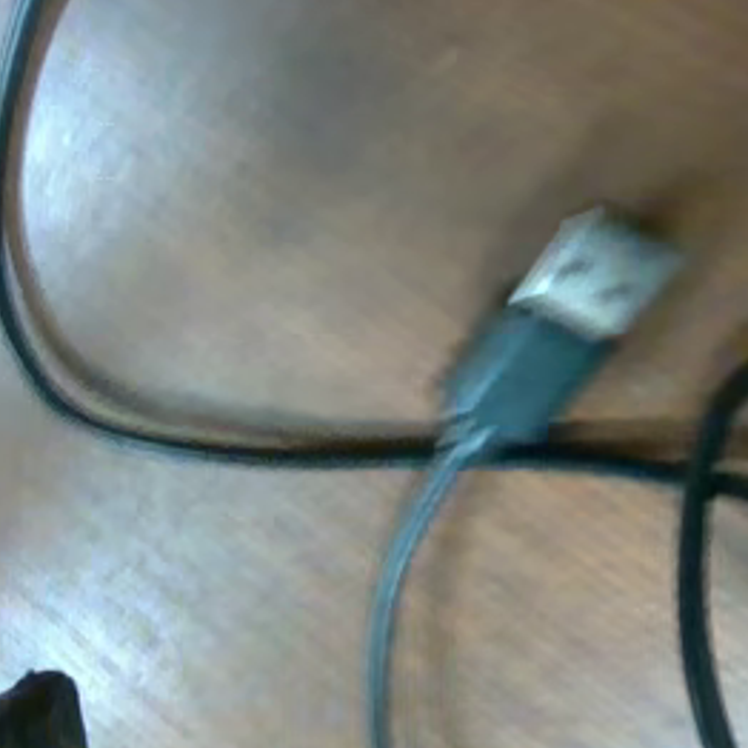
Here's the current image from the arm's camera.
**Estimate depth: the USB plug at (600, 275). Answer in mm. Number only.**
110

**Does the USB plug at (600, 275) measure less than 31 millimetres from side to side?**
yep

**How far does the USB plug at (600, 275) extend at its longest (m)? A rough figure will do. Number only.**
0.03

